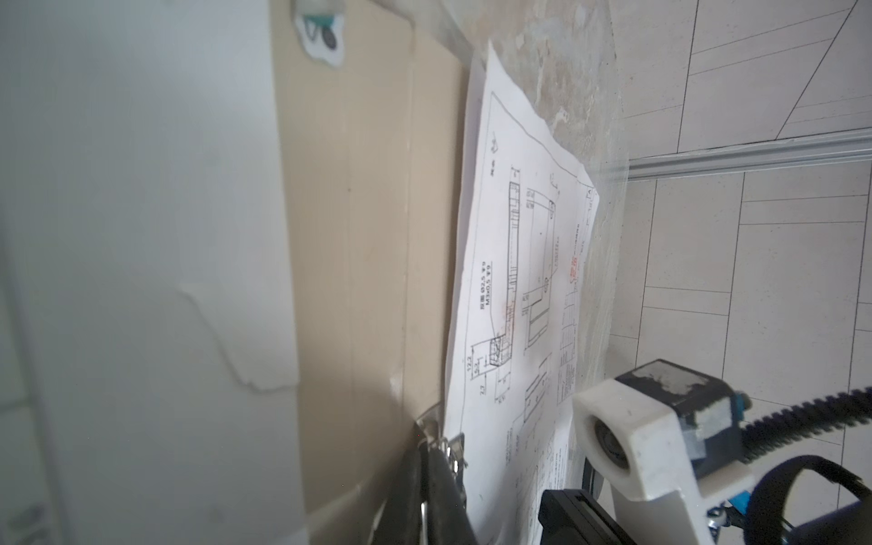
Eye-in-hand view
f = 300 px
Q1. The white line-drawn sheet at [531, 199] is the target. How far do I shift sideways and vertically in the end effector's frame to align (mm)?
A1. 57 mm to the right and 57 mm up.

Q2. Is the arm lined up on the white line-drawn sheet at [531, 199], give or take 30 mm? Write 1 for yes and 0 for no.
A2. 0

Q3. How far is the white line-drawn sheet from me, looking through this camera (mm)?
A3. 152 mm.

